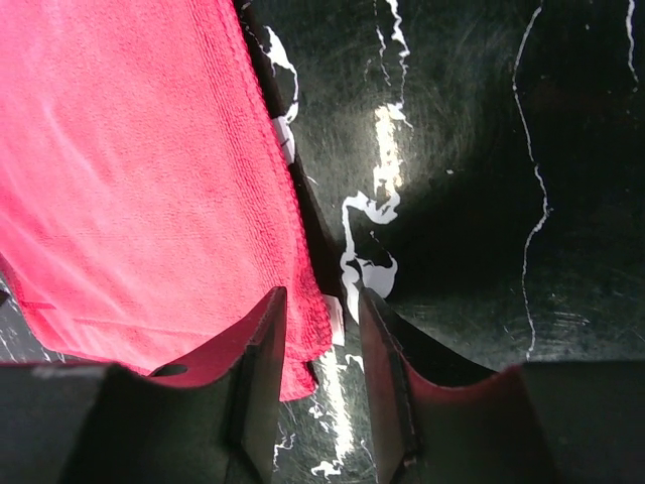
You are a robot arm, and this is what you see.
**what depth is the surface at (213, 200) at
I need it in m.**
The surface at (213, 200) sits about 0.162m away.

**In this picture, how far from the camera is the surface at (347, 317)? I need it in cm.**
Roughly 16.2cm from the viewpoint.

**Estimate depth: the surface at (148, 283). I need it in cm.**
The camera is 21.2cm from the surface at (148, 283).

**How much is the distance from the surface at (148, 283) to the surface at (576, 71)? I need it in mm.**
Close to 205mm.

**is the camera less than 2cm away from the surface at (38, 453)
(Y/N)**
N

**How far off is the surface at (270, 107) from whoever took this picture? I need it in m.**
Depth: 0.139m.

